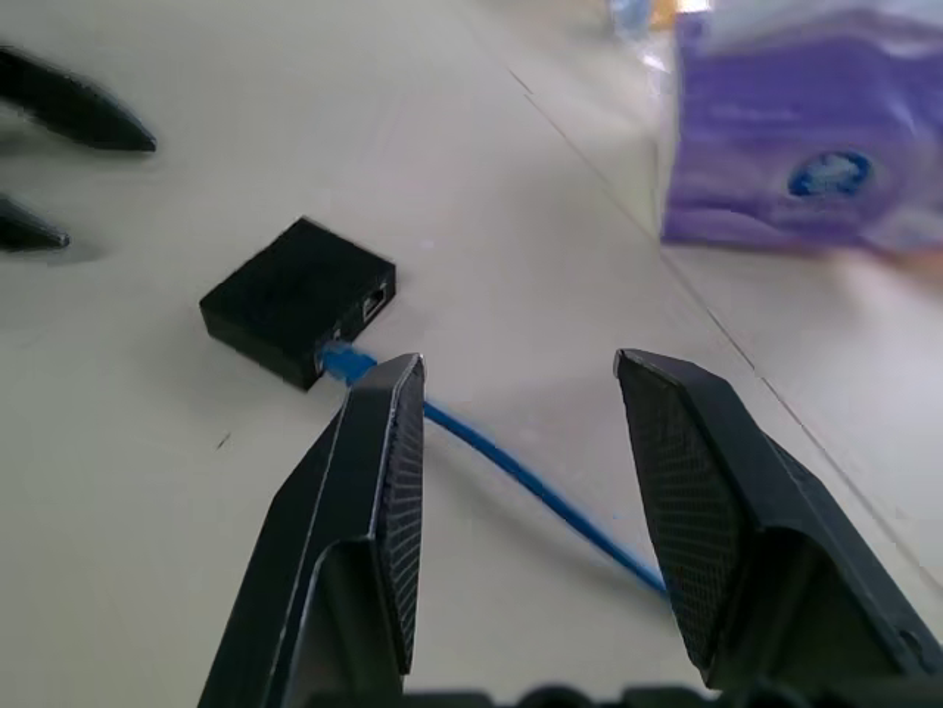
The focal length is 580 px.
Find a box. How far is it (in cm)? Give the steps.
Location: (298, 300)
Edge pixels: (245, 355), (349, 242)
Size in the image = sqrt((349 - 245)^2 + (355 - 242)^2) = 154 px
True size: about 5.6 cm
Distance = focal length * true size / size in the image = 580 * 5.6 / 154 = 21.1 cm
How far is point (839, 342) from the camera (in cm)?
23.4
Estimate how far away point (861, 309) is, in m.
0.24
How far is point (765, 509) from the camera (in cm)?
6.1
